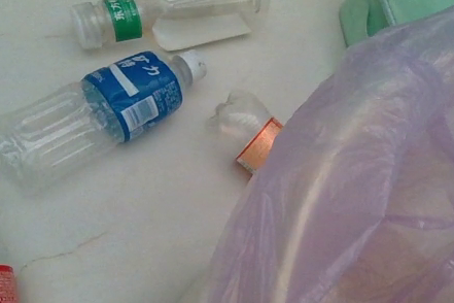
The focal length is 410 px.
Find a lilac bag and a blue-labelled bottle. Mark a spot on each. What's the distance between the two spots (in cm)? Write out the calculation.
Lilac bag: pixel (363, 165), depth ~ 10.3 cm
Blue-labelled bottle: pixel (41, 141), depth ~ 34.5 cm
Gap in the image plane ~ 21.7 cm
Depth gap = 34.5 - 10.3 = 24.2 cm
Straight-line distance = sqrt(gap in the image plane**2 + depth gap**2) = sqrt(21.7**2 + 24.2**2) = 32.5 cm
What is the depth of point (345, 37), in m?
0.544
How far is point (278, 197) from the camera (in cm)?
9.7
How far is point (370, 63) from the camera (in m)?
0.117
